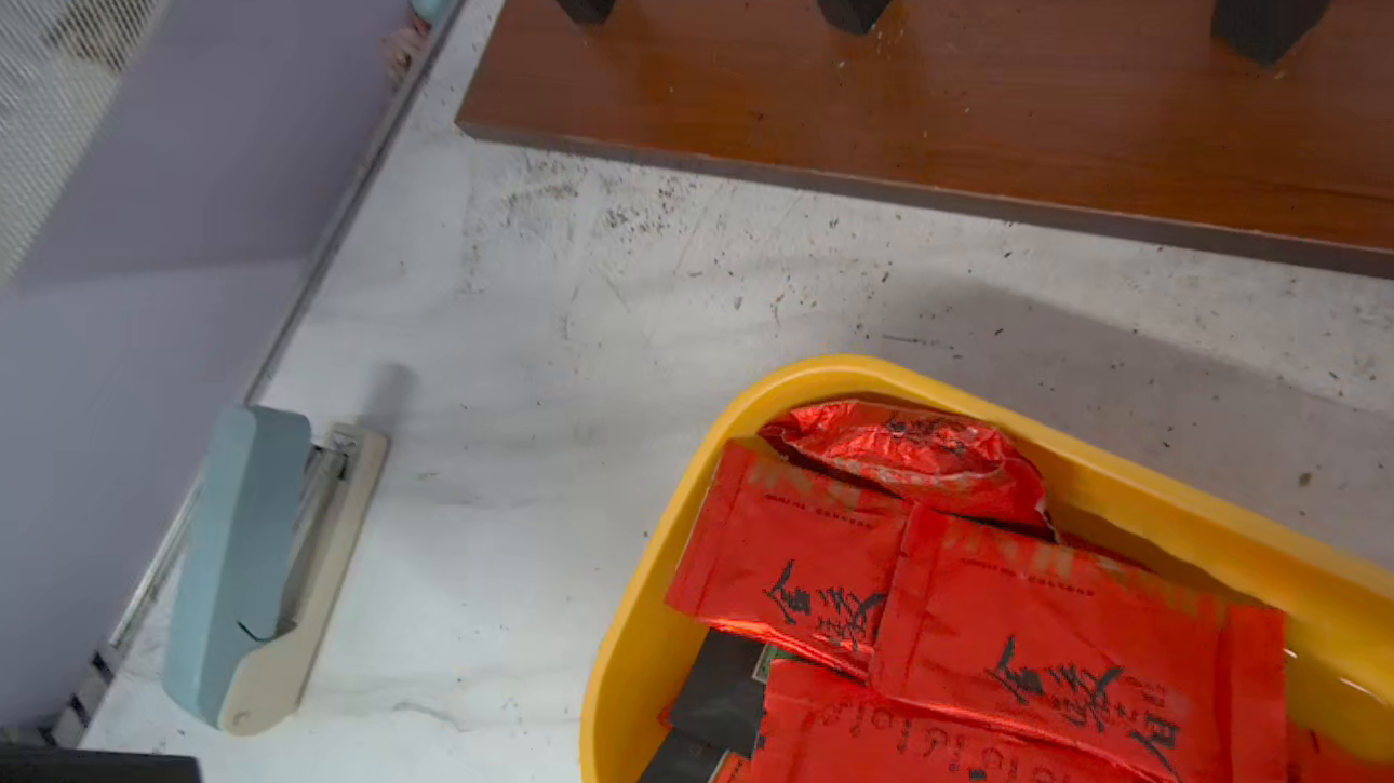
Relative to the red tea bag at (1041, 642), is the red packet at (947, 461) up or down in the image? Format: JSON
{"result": "up"}
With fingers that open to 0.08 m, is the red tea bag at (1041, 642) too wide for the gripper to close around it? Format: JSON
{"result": false}
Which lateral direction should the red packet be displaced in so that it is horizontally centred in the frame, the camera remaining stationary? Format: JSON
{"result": "left"}
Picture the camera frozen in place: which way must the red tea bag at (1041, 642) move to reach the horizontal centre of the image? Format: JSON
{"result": "left"}
